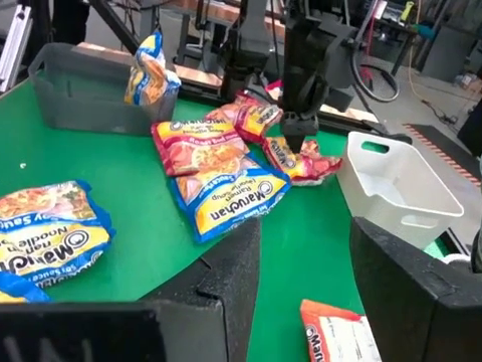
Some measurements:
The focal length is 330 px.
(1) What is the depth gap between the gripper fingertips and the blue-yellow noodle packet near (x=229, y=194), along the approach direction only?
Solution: 29.2 centimeters
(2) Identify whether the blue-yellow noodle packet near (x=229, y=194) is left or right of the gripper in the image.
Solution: left
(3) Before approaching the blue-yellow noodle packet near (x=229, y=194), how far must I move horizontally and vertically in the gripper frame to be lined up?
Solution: left 7.8 centimeters, then down 10.7 centimeters
